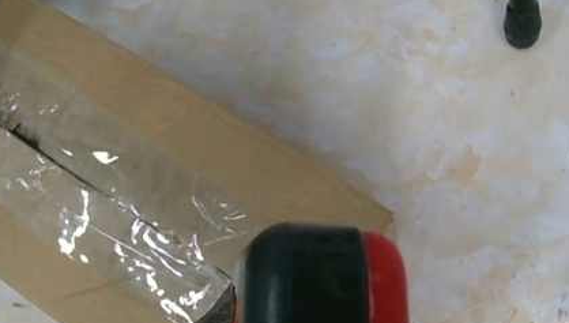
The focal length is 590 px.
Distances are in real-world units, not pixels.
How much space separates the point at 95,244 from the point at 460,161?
0.19 meters

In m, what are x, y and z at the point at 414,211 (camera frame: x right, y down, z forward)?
(0.069, 0.027, 0.308)

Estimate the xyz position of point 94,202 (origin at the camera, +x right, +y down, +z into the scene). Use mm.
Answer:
(-67, 15, 212)

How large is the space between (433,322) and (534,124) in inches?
4.59

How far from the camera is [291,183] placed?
0.20 meters

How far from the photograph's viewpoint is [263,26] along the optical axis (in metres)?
0.35

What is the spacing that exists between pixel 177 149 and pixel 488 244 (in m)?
0.17

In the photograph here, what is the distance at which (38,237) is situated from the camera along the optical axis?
21.7 centimetres

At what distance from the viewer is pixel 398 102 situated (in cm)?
32.1

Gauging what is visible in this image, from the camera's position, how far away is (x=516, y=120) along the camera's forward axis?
306 millimetres

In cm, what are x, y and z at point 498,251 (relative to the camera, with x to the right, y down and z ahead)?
(11.1, 4.7, 29.6)

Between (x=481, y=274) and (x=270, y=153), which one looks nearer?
(x=270, y=153)

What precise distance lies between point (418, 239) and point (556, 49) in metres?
0.13

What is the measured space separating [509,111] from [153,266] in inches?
8.13

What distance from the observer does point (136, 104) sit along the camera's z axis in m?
0.22

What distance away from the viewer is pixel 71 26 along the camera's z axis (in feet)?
0.76

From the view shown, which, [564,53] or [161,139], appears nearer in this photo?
[161,139]

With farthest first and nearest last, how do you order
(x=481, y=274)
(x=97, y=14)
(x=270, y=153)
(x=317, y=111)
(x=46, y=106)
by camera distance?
(x=97, y=14), (x=317, y=111), (x=481, y=274), (x=46, y=106), (x=270, y=153)

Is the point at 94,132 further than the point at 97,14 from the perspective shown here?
No

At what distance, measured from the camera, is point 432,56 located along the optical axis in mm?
322

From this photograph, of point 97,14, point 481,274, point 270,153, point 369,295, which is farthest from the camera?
point 97,14

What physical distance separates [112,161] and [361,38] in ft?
0.56

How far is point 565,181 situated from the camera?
0.969 feet
